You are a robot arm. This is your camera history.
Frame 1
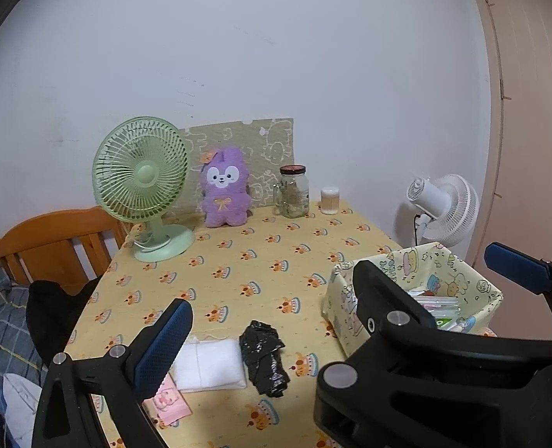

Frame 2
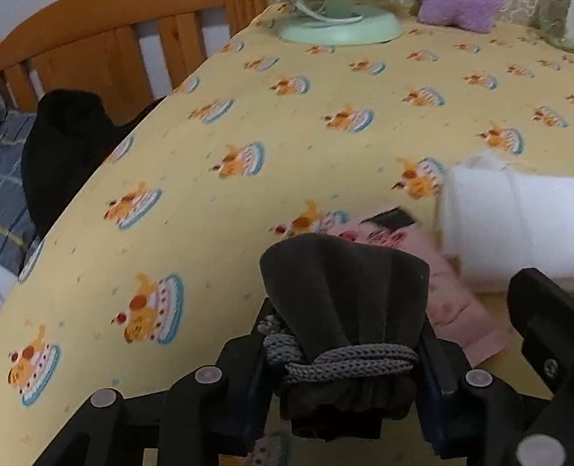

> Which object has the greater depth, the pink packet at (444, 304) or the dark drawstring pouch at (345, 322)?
pink packet
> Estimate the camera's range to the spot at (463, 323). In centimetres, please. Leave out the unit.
12.7
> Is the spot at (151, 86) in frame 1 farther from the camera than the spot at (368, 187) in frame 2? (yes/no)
yes
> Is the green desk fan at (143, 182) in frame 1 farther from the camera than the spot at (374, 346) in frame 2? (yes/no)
yes
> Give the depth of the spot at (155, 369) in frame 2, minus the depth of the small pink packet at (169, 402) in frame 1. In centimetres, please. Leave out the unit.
-6.5
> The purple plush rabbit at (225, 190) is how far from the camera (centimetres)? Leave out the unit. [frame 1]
63.4
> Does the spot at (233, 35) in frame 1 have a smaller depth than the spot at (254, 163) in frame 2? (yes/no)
no
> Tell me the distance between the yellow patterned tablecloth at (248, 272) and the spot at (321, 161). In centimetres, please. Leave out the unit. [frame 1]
47.1
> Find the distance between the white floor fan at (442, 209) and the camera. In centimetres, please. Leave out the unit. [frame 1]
70.0
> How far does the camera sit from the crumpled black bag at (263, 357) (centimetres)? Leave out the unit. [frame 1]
25.0
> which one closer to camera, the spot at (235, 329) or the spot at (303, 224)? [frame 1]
spot at (235, 329)
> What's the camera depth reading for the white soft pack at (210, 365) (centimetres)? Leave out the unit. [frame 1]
25.0
